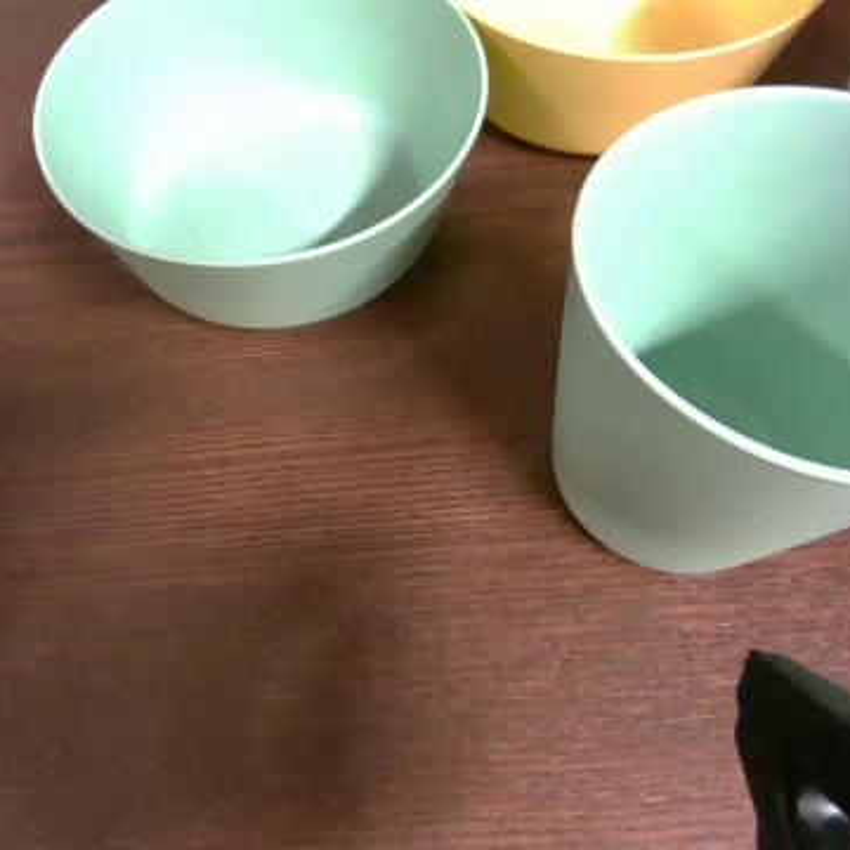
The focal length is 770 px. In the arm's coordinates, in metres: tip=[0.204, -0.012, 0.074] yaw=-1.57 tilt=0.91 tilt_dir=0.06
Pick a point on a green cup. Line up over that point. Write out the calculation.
Green cup: at (827, 355)
Spot straight below the gripper: (360, 754)
Offset right in the picture: about 0.104 m
Offset up in the picture: about 0.078 m
Picture right, in the arm's axes = (cos(yaw), sin(yaw)) = (cos(-1.57), sin(-1.57)) = (0.001, -1.000)
Picture up, in the arm's axes = (-sin(yaw), cos(yaw)) = (1.000, 0.001)
Move = offset right * picture right + offset up * picture up = 0.104 * (0.001, -1.000) + 0.078 * (1.000, 0.001) = (0.078, -0.104) m
New position = tip + move = (0.204, -0.012) + (0.078, -0.104) = (0.282, -0.116) m
Distance to move = sqrt(0.078^2 + (-0.104)^2) = 0.130 m
Lined up before moving (within 0.02 m)? 0.130 >= 0.02, so no
